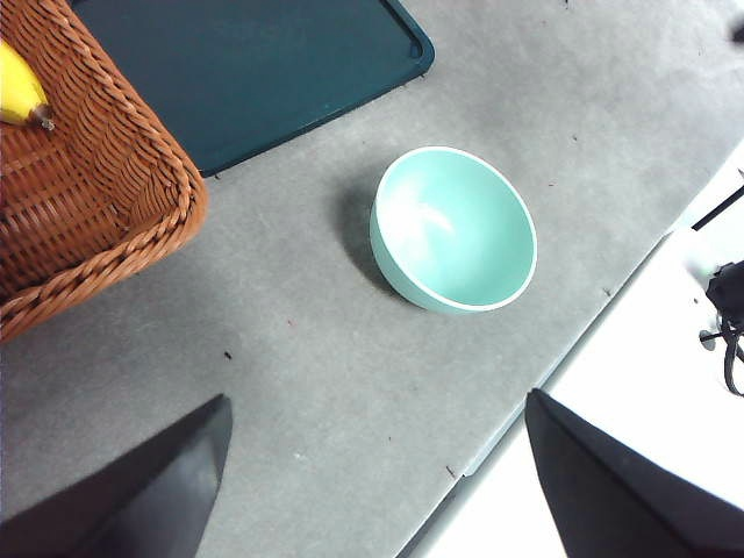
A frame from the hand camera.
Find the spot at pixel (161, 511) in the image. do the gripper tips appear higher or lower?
higher
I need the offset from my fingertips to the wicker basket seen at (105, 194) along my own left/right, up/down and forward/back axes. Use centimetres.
left 16.2 centimeters / up 0.9 centimeters / forward 20.3 centimeters
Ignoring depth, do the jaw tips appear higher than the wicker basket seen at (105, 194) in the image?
no
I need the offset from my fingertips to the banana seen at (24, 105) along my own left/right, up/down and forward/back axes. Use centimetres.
left 18.8 centimeters / up 6.0 centimeters / forward 18.7 centimeters
